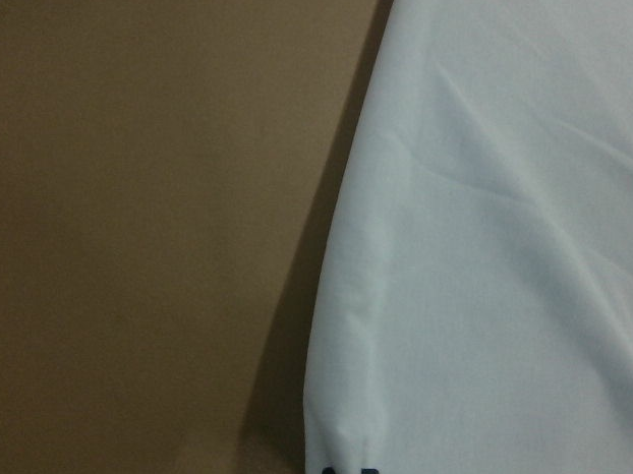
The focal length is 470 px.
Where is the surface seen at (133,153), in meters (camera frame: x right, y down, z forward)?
(-0.061, -0.028, 0.158)

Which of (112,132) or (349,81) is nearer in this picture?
(112,132)

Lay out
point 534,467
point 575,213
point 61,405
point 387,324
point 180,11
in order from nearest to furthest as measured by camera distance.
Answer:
point 61,405, point 180,11, point 387,324, point 534,467, point 575,213

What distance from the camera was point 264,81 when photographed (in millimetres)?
179

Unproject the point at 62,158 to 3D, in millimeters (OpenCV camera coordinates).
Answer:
(-80, -25, 149)

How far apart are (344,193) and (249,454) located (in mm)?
102

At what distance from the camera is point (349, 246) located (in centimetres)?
18.4

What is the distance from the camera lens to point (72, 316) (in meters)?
0.146

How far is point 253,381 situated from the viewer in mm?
166

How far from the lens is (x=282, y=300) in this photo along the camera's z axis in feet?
0.570

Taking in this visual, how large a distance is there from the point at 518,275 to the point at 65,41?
0.662 feet

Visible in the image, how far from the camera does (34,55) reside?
14.8 centimetres

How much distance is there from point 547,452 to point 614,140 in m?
0.163

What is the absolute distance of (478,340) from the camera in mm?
205

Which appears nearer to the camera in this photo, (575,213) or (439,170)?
(439,170)

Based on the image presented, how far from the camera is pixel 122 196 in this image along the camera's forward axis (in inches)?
6.11

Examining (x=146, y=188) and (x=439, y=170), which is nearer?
(x=146, y=188)

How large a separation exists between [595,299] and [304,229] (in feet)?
0.515

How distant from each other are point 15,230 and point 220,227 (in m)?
0.062

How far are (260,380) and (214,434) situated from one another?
0.075ft

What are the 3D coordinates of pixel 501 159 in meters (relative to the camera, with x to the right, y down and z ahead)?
(0.086, -0.036, 0.220)

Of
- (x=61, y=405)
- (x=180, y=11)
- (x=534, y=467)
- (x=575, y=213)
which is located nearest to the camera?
(x=61, y=405)

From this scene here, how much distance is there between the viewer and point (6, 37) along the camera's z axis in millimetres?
146
